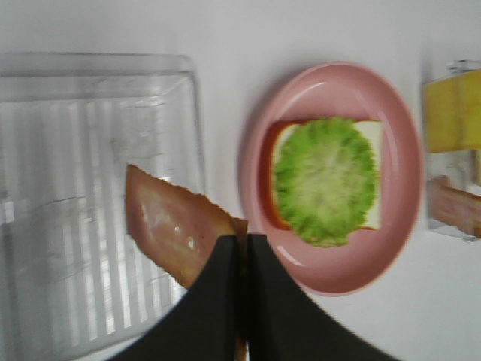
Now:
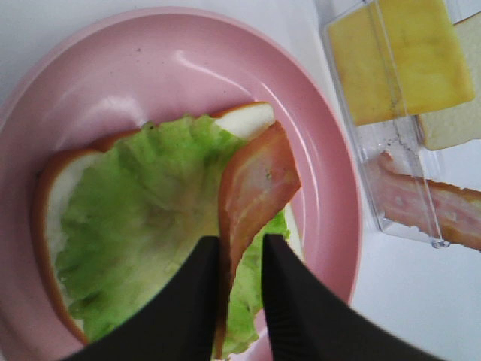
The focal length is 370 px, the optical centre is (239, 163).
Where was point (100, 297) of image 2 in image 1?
[288, 189]
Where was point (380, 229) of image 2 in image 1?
[430, 228]
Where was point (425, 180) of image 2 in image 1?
[469, 194]
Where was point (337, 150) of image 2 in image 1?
[414, 160]
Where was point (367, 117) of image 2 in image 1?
[438, 147]
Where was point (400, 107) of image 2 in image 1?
[461, 143]
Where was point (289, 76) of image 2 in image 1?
[395, 109]
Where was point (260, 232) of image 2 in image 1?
[360, 190]
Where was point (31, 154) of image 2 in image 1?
[270, 118]
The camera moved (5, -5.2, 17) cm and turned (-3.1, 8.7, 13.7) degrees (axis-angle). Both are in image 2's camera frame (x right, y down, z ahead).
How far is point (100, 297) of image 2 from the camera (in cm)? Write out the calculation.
Same point in image 1: (288, 189)
Lens distortion: small
Corrected for the turn = (288, 189) rotated by (3.1, -8.7, -13.7) degrees = (234, 163)
Parallax in x = 234 − 100 = 134 px
Pixels from centre = 234 − 239 = -5 px
Depth = (focal length × move right − pixels from centre × move ahead) ÷ parallax = (370 × 5 − (-5) × 17) ÷ 134 = (1850 − (-85)) ÷ 134 = 1935 ÷ 134 = 14.4 cm
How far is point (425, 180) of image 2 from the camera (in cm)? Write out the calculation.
Same point in image 1: (469, 194)
Lens distortion: small
Corrected for the turn = (469, 194) rotated by (3.1, -8.7, -13.7) degrees = (396, 128)
Parallax in y = 128 − 180 = -52 px
Pixels from centre = 128 − 163 = -35 px
Depth = (focal length × move down − pixels from centre × move ahead) ÷ parallax = (370 × (-5.2) − (-35) × 17) ÷ (-52) = (-1924 − (-595)) ÷ (-52) = -1329 ÷ (-52) = 25.6 cm
